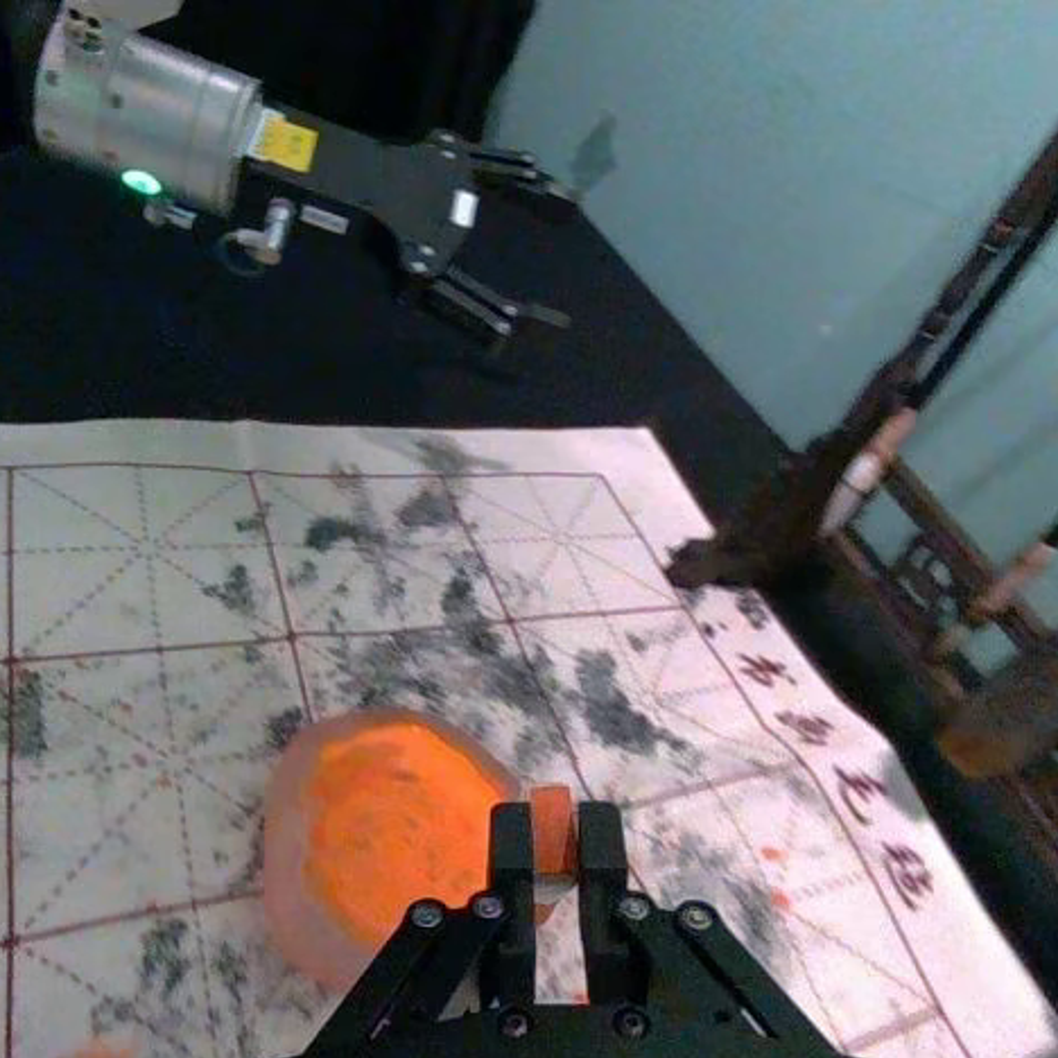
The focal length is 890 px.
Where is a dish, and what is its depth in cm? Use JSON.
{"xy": [297, 912], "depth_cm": 26.4}
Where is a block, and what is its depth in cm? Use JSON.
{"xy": [552, 830], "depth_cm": 15.5}
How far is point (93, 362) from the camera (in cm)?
44.0
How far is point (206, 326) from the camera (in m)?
0.491
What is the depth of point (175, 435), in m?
0.420
